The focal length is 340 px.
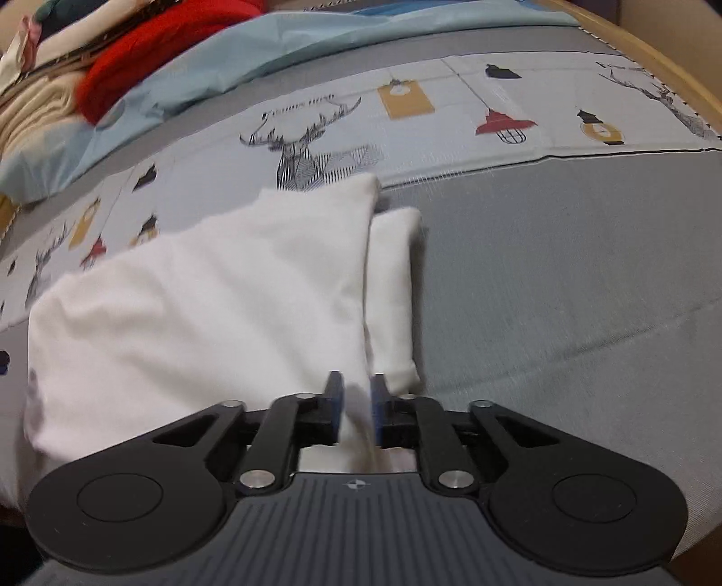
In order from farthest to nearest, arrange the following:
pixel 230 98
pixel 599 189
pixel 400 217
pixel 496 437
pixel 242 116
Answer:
pixel 230 98, pixel 242 116, pixel 599 189, pixel 400 217, pixel 496 437

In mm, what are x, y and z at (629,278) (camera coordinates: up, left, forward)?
(20, -218, 206)

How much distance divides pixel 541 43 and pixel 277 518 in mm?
764

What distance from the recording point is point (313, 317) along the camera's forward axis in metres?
0.194

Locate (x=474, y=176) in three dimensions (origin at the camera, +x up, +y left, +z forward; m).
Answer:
(0.120, -0.110, 0.293)

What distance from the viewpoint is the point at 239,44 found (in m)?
0.537

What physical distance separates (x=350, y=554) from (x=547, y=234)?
0.899 ft

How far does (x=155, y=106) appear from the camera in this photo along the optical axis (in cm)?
59.3

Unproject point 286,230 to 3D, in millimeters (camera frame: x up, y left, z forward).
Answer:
(53, 52, 239)

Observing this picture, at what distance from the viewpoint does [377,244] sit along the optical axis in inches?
8.35

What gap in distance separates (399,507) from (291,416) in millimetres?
42

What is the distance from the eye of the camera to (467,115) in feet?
1.136

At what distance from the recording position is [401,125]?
360mm

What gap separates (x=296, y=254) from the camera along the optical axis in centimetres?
22.3

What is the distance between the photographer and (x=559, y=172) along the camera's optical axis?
27.3 cm

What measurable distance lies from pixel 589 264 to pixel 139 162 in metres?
0.737

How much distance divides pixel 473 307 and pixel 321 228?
0.120 m

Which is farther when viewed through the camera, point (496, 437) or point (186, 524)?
point (496, 437)

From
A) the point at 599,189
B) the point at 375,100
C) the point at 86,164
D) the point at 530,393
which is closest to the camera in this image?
the point at 530,393

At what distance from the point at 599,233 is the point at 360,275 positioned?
21.3 centimetres

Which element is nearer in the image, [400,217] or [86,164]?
[400,217]

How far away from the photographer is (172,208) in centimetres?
39.7

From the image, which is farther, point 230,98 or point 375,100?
point 230,98
